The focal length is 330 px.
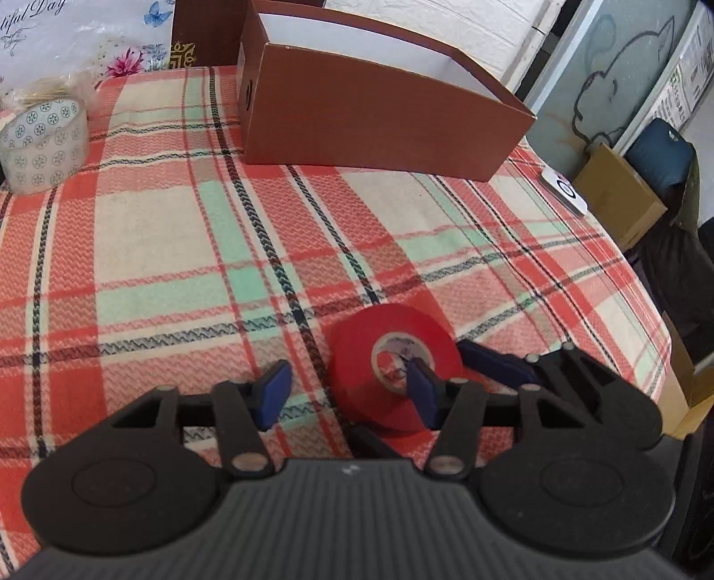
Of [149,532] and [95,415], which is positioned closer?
[149,532]

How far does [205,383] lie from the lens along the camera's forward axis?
14.4cm

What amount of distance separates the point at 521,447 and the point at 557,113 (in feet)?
3.467

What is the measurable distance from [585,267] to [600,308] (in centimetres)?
6.7

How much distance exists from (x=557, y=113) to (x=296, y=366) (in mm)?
1040

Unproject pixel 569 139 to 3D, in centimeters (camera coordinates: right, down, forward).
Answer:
(77.1, -51.5, 88.0)

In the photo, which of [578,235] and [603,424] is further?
[578,235]

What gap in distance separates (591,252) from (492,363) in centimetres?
33.5

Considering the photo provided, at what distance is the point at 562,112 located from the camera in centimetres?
74.5

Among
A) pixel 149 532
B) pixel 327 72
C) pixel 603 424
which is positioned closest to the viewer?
pixel 149 532

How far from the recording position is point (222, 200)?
21.8cm

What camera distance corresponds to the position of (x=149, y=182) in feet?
0.683

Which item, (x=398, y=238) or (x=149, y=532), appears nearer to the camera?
(x=149, y=532)

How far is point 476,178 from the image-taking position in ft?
1.168

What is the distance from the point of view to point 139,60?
0.984ft

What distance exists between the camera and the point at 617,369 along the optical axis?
0.787 ft

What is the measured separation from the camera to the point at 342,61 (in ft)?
0.622

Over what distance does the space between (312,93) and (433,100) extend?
102 millimetres

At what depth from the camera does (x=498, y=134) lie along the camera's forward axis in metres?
0.293

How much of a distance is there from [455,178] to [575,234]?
0.208 m

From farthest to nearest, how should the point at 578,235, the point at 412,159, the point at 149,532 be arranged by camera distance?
the point at 578,235
the point at 412,159
the point at 149,532

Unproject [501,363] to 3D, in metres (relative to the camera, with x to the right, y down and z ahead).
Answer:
(0.085, 0.041, 0.166)

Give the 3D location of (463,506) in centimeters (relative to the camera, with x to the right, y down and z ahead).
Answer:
(2.1, 3.9, 4.8)
